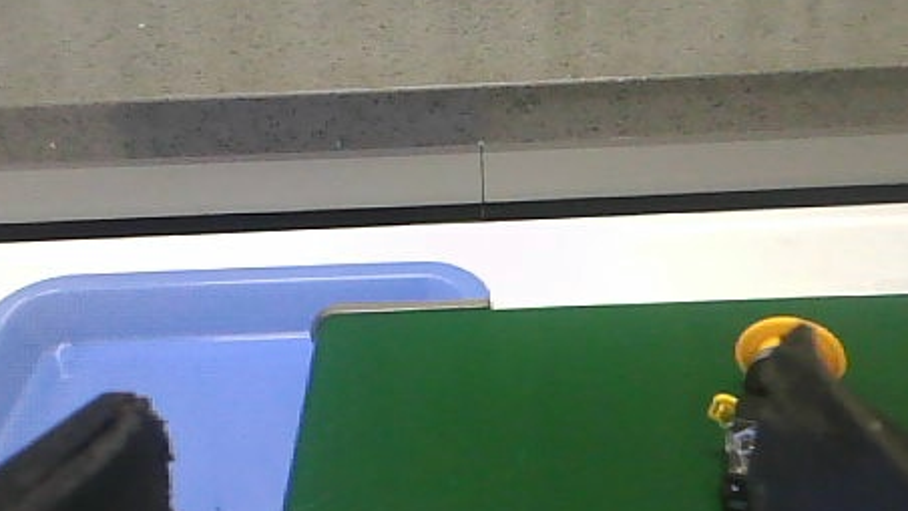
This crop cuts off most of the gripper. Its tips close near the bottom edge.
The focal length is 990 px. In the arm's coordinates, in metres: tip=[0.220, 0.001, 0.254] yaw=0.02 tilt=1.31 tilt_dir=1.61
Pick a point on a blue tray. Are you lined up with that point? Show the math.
Blue tray: pixel (119, 367)
Going straight down, the gripper lands: below the image
Gap right in the image ≈ -0.179 m
Gap up in the image ≈ 0.301 m
Image right, in the arm's axes = (cos(yaw), sin(yaw)) = (cos(0.02), sin(0.02)) = (1.000, 0.020)
Image up, in the arm's axes = (-sin(yaw), cos(yaw)) = (-0.020, 1.000)
Move = gap right × image right + gap up × image up = -0.179 × (1.000, 0.020) + 0.301 × (-0.020, 1.000) = (-0.185, 0.297) m
New position = tip + move = (0.220, 0.001) + (-0.185, 0.297) = (0.035, 0.298) m
Length of the move = √((-0.185)² + 0.297²) = 0.350 m
Lined up (within 0.02 m)? 0.350 ≥ 0.02, so no
